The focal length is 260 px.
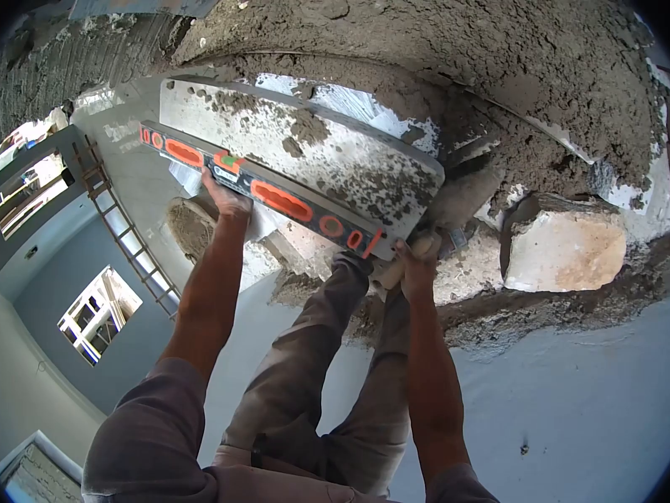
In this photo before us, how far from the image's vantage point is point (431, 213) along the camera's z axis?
0.433 meters

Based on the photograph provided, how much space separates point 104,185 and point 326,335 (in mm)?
5571

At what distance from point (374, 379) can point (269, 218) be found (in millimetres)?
523

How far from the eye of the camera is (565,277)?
39.7cm

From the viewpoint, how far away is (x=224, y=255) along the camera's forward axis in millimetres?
372

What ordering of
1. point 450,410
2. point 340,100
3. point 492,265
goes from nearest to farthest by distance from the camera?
point 450,410, point 340,100, point 492,265

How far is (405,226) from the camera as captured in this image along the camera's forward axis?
427 millimetres

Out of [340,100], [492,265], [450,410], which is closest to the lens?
[450,410]

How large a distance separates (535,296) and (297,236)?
0.758 meters

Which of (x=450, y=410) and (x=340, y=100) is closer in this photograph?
(x=450, y=410)

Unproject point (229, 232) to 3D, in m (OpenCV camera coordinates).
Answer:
(-0.179, -0.033, 0.411)

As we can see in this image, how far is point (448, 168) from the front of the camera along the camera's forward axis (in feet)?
1.414

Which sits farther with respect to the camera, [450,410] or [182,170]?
[182,170]

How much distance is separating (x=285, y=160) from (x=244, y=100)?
5.30 inches

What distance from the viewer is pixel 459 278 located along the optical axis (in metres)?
0.777

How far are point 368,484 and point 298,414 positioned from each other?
192 mm

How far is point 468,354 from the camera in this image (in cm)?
61.5

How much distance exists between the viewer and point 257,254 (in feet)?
9.383

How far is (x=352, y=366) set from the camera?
84.2cm

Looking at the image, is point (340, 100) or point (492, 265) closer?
point (340, 100)

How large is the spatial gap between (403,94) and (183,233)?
0.718 m

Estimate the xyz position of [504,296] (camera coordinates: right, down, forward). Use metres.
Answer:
(0.545, 0.138, 0.686)

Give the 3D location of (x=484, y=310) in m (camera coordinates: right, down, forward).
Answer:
(0.478, 0.181, 0.704)
